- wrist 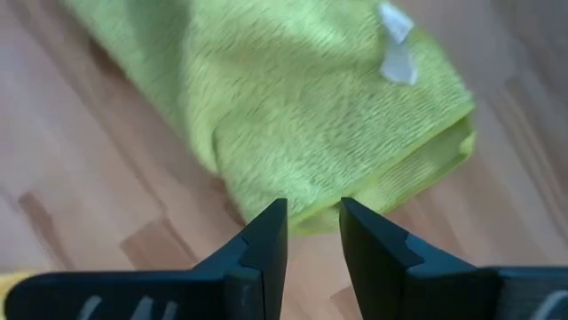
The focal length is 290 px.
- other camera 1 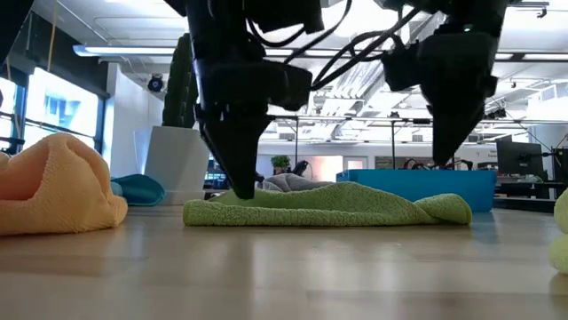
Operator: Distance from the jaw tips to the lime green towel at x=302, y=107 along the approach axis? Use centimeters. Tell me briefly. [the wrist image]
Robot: Around 7.4 cm to go.
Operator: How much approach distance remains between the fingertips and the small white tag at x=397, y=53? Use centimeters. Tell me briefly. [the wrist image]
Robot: It's 7.6 cm.
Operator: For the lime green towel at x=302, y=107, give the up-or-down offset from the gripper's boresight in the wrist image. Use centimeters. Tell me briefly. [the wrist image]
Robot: 2.6 cm up in the tool frame.
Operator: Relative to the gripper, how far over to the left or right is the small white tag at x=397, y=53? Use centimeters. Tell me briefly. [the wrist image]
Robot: Just about 5.1 cm to the right.
